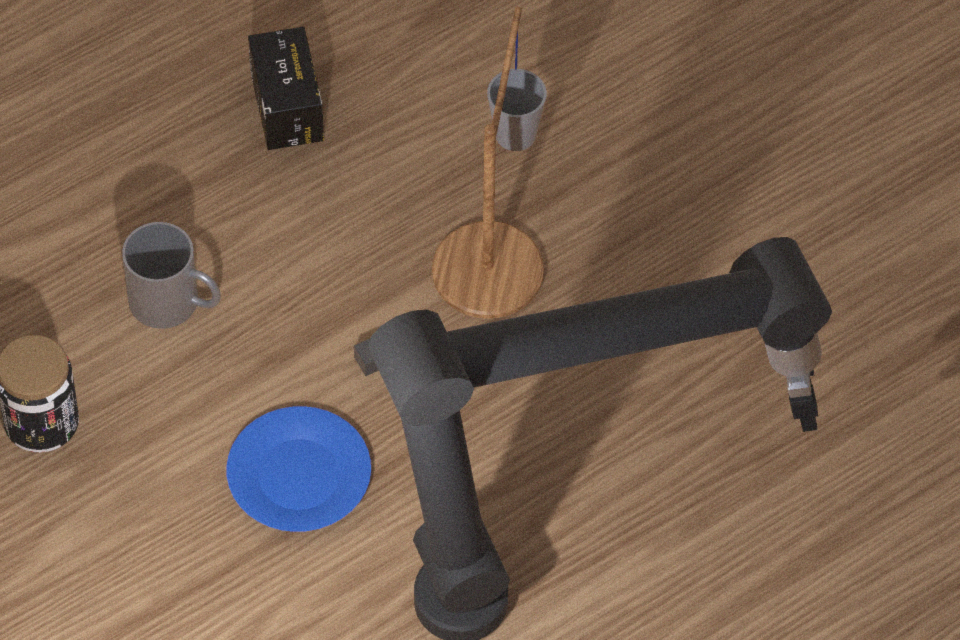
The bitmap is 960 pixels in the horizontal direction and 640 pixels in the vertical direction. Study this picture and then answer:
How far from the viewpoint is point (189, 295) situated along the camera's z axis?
15.587 feet

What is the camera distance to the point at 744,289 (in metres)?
4.280

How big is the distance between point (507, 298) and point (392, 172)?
0.234 meters

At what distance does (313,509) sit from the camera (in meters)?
4.643

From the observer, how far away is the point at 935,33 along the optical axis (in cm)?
501.5

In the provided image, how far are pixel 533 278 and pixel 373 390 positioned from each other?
9.42 inches

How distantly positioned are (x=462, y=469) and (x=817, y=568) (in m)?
0.542

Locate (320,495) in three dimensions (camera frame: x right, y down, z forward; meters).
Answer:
(-0.183, 0.202, 4.655)

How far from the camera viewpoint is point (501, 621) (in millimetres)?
4568

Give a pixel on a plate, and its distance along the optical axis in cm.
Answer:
(298,469), 467.3 cm

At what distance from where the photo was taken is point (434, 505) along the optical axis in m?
4.323

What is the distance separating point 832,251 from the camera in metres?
4.843

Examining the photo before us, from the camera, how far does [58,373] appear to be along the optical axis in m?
4.592

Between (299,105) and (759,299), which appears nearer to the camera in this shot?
(759,299)

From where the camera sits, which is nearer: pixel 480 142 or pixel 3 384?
pixel 3 384

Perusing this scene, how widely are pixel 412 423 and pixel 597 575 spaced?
0.563 meters

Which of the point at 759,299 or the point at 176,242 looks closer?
the point at 759,299

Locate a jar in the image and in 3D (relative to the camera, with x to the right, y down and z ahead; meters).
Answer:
(37, 394), at (-0.501, 0.084, 4.580)

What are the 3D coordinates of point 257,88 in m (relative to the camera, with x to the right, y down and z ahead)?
(-0.269, -0.280, 4.902)
